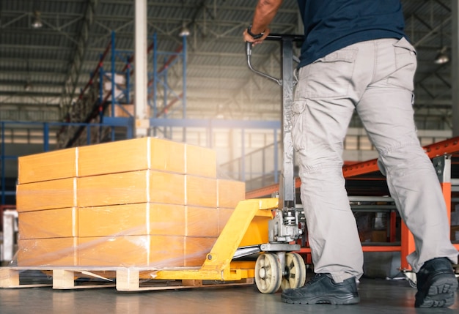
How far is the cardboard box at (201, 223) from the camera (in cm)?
415.6
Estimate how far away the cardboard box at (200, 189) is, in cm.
417.6
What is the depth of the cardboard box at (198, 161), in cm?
421.9
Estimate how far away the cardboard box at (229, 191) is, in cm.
448.0
